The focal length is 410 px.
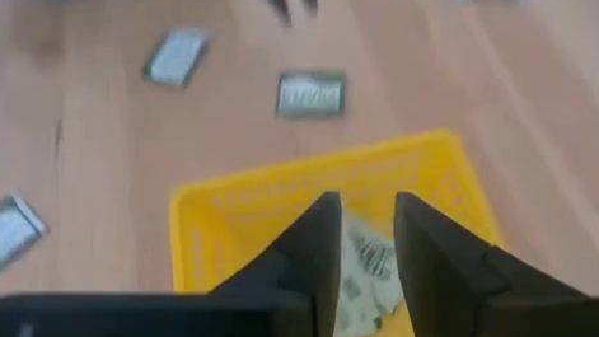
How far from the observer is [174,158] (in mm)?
289

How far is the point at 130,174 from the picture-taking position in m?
0.287

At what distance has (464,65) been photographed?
299 mm

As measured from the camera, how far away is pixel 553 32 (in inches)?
12.00

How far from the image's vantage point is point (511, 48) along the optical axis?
30.2 centimetres

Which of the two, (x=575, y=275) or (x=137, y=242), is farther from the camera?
(x=137, y=242)

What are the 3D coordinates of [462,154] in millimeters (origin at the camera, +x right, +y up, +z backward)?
(84, 7, -206)

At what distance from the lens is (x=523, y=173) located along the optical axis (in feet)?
0.845

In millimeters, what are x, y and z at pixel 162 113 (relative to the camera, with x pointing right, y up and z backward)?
(-100, 40, -306)

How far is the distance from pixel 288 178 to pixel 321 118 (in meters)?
0.088

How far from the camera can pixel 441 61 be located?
0.993ft

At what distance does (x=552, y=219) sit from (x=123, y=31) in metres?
0.352

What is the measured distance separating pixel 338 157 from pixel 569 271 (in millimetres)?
152

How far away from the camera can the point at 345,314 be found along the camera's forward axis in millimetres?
219

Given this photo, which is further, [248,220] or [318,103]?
[318,103]

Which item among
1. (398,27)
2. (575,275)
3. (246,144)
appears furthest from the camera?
(398,27)

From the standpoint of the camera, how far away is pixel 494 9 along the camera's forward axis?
320 mm

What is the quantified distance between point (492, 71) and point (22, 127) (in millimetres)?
352

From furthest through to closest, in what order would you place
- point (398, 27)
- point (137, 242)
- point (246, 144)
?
point (398, 27), point (246, 144), point (137, 242)

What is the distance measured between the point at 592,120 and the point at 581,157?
0.105ft

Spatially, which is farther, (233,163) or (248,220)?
(233,163)

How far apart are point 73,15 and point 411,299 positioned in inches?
15.10

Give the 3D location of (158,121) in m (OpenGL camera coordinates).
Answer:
(-0.102, 0.035, -0.304)
